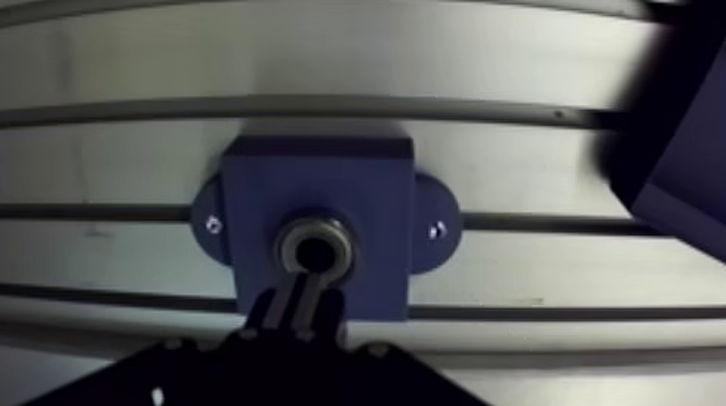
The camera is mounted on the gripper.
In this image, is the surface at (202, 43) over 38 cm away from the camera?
no

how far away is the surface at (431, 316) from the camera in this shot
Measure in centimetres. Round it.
27 cm

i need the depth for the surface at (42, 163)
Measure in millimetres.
248 mm

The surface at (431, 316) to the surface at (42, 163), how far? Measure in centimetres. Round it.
21 cm

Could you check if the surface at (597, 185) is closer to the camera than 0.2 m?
no

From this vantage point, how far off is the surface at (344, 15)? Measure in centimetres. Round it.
21 cm

